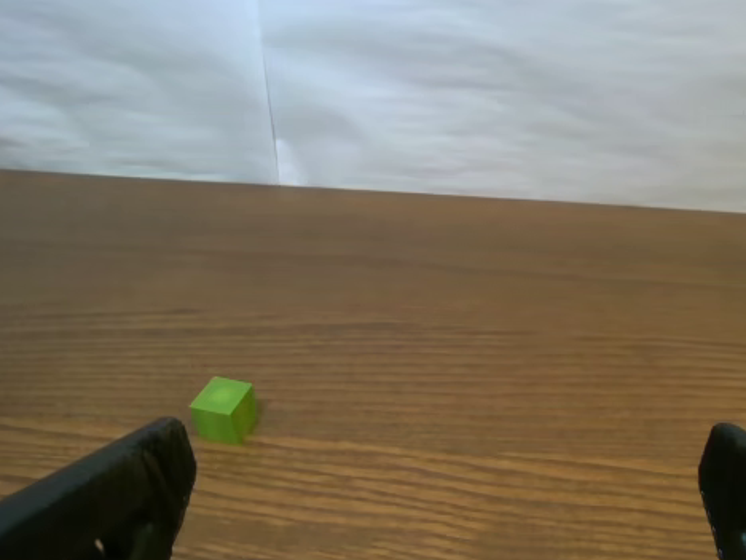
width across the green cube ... 3.7 cm
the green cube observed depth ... 29.9 cm
